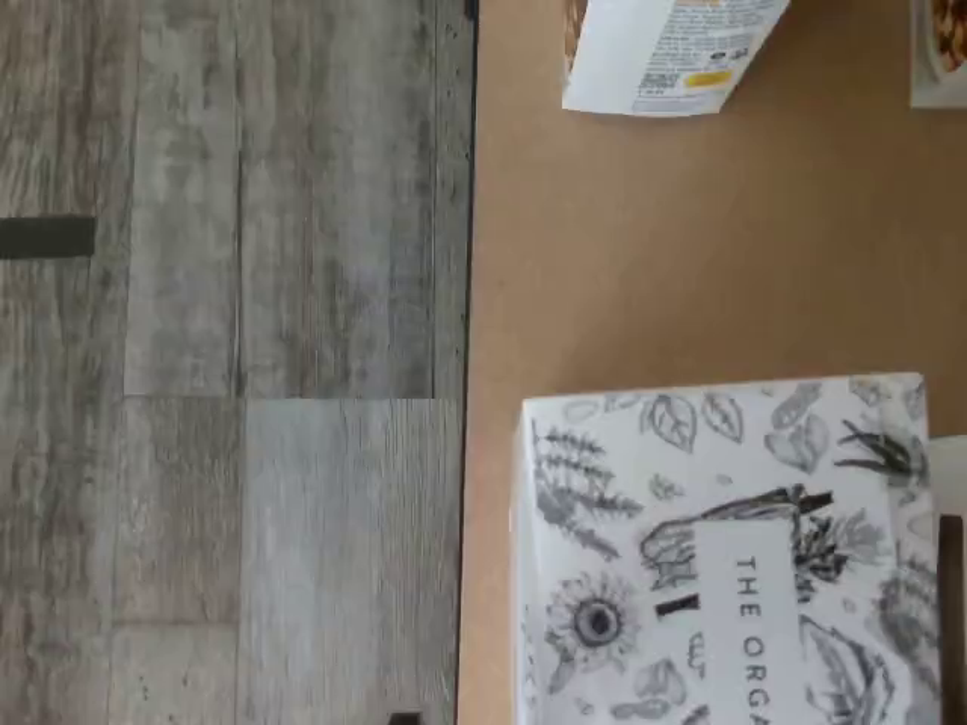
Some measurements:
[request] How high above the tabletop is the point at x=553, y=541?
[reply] Measured up from the tabletop, the point at x=553, y=541 is at 18.2 cm.
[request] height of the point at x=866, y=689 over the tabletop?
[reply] Relative to the tabletop, the height of the point at x=866, y=689 is 18.8 cm.
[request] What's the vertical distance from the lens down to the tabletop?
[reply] The camera is 32.6 cm above the tabletop.
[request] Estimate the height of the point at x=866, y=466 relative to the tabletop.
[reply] Measured up from the tabletop, the point at x=866, y=466 is at 18.5 cm.
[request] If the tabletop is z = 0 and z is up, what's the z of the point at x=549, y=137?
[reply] The point at x=549, y=137 is 0.0 cm above the tabletop.
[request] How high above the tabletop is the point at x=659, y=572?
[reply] Measured up from the tabletop, the point at x=659, y=572 is at 18.5 cm.
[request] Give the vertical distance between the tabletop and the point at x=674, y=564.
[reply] The point at x=674, y=564 is 18.5 cm above the tabletop.
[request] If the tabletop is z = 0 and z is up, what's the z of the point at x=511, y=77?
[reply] Measured up from the tabletop, the point at x=511, y=77 is at 0.0 cm.
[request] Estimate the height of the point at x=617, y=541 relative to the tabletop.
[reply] The point at x=617, y=541 is 18.4 cm above the tabletop.
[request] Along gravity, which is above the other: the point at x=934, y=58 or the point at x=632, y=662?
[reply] Of the point at x=934, y=58 and the point at x=632, y=662, the point at x=632, y=662 is higher.
